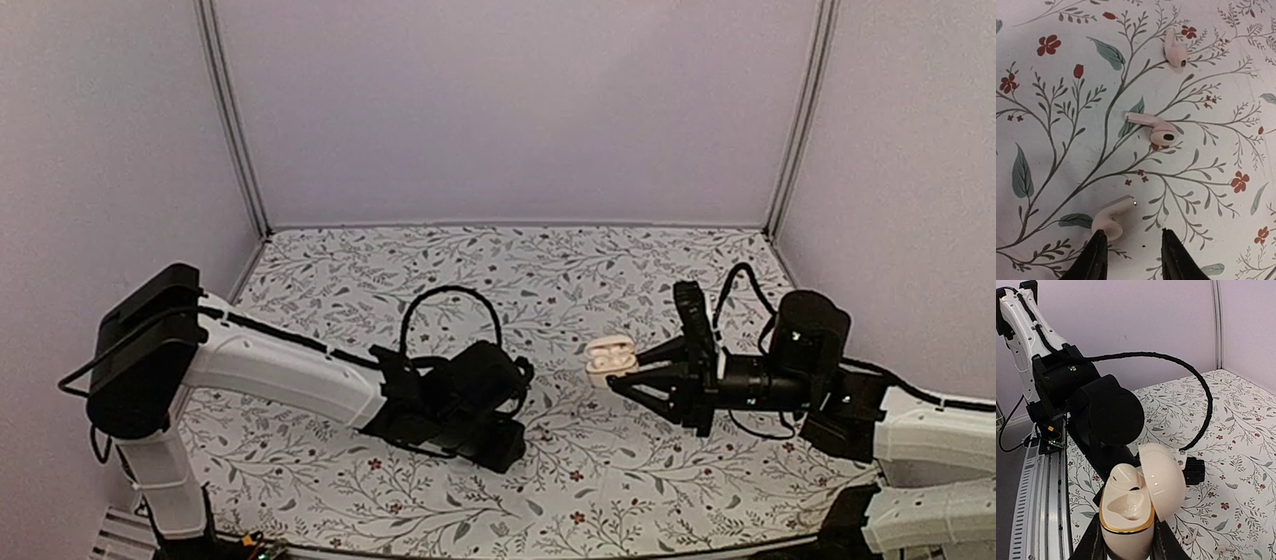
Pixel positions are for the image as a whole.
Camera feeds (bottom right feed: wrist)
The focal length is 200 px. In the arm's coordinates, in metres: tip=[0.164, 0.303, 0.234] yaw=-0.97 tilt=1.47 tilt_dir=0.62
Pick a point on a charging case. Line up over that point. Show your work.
Charging case: at (1126, 513)
Spot straight below the gripper: (1127, 520)
Gap right in the picture ≈ 0.003 m
Gap up in the picture ≈ -0.009 m (as if seen from straight overhead; perspective puts the point's pixel above the landing spot)
Picture right, in the arm's axes = (cos(yaw), sin(yaw)) = (cos(-0.97), sin(-0.97)) = (0.565, -0.825)
Picture up, in the arm's axes = (-sin(yaw), cos(yaw)) = (0.825, 0.565)
Move = gap right * picture right + gap up * picture up = 0.003 * (0.565, -0.825) + (-0.009) * (0.825, 0.565) = (-0.006, -0.008) m
Goal = tip + move = (0.164, 0.303) + (-0.006, -0.008) = (0.158, 0.295) m
Length of the move = sqrt((-0.006)^2 + (-0.008)^2) = 0.010 m
Already lined up (within 0.02 m)? 0.010 < 0.02, so yes
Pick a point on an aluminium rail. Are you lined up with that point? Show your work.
Aluminium rail: at (1046, 501)
Spot straight below the gripper: (1127, 520)
Gap right in the picture ≈ -0.213 m
Gap up in the picture ≈ 0.183 m
Picture right, in the arm's axes = (cos(yaw), sin(yaw)) = (cos(-0.97), sin(-0.97)) = (0.565, -0.825)
Picture up, in the arm's axes = (-sin(yaw), cos(yaw)) = (0.825, 0.565)
Move = gap right * picture right + gap up * picture up = -0.213 * (0.565, -0.825) + 0.183 * (0.825, 0.565) = (0.031, 0.279) m
Goal = tip + move = (0.164, 0.303) + (0.031, 0.279) = (0.195, 0.582) m
Length of the move = sqrt(0.031^2 + 0.279^2) = 0.281 m
Lined up (within 0.02 m)? 0.281 >= 0.02, so no
